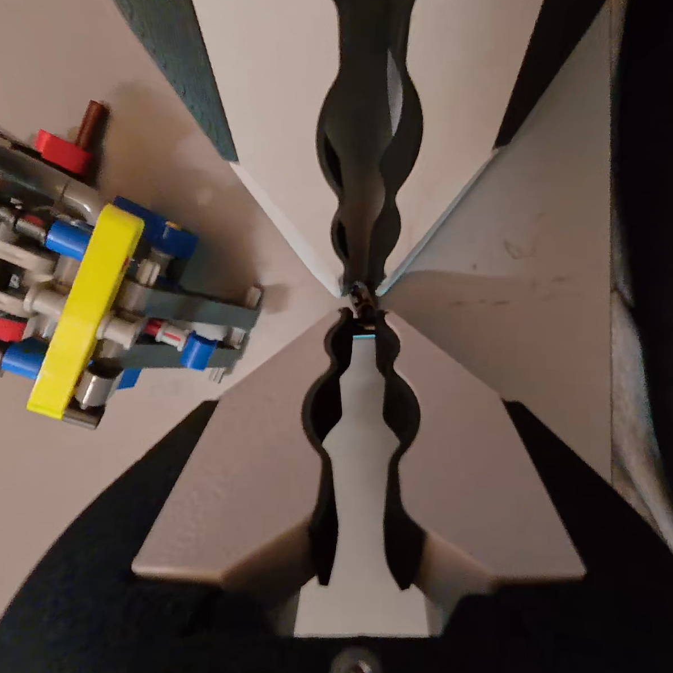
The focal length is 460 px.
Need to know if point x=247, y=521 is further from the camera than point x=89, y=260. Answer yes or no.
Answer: no
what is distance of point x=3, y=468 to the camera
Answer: around 7.9 inches
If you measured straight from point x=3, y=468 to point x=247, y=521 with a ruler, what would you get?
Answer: around 7.3 inches
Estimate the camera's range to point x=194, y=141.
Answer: around 6.4 inches
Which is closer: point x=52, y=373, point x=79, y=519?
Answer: point x=79, y=519
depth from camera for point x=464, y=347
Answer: around 6.6 inches
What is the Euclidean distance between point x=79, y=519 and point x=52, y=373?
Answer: around 2.2 inches
